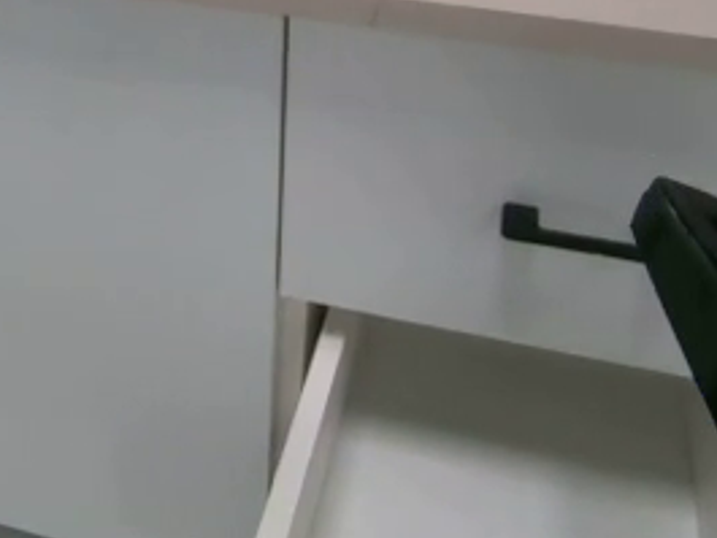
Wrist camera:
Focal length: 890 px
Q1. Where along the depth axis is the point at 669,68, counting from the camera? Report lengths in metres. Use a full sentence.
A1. In this image, the depth of the point at 669,68 is roughly 0.471 metres.

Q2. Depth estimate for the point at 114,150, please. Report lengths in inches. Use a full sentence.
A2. The point at 114,150 sits 22.1 inches from the camera.

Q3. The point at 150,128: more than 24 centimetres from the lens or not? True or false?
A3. True.

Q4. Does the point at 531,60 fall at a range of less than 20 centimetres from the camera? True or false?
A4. False.

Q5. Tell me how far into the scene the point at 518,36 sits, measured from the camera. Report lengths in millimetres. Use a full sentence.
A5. The point at 518,36 appears at a camera distance of 456 millimetres.

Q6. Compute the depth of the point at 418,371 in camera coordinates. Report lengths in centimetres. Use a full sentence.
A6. The point at 418,371 is at a depth of 79.8 centimetres.

